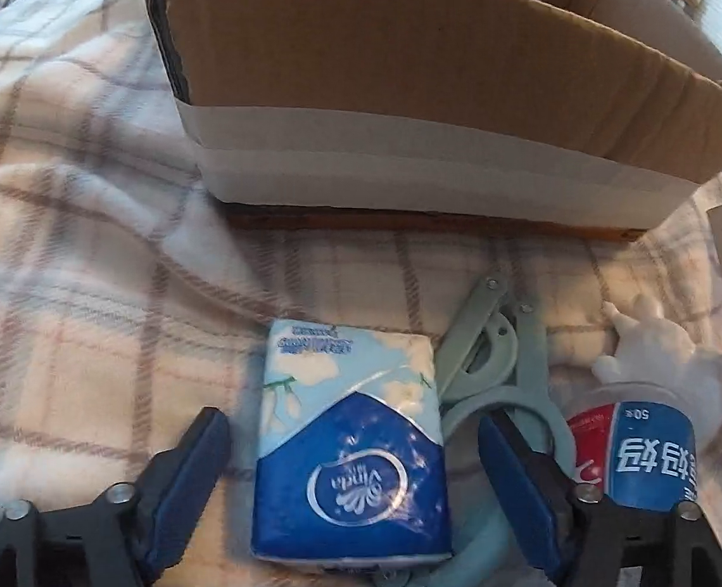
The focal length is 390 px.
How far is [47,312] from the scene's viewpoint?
8.9 centimetres

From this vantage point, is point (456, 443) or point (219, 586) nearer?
point (219, 586)

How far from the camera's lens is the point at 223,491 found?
9.0 cm

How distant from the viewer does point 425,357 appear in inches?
4.62

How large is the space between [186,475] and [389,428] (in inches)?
2.12

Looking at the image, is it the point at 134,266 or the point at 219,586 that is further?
the point at 134,266

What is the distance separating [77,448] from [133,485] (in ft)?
0.077

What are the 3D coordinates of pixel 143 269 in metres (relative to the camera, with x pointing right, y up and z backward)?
(-0.076, 0.009, -0.122)

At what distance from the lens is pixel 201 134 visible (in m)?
0.107

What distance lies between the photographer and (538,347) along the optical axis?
138 mm

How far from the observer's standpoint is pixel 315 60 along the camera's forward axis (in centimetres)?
8.5

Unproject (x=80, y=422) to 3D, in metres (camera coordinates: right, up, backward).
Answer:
(-0.072, -0.032, -0.077)

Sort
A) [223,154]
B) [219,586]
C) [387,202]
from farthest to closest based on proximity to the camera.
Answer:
[387,202] > [223,154] > [219,586]

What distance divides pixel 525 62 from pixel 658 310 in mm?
145

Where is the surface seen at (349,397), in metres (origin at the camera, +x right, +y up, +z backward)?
(-0.003, -0.028, -0.104)

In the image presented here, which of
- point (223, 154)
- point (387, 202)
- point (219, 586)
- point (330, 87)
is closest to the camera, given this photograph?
point (219, 586)

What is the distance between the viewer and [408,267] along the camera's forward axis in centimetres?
15.5

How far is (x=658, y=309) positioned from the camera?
15.4 centimetres

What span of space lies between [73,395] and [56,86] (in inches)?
5.45

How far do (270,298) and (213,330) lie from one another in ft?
0.078

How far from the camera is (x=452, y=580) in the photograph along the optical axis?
0.084 metres

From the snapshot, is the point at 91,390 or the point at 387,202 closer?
the point at 91,390

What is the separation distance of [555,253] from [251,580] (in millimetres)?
175
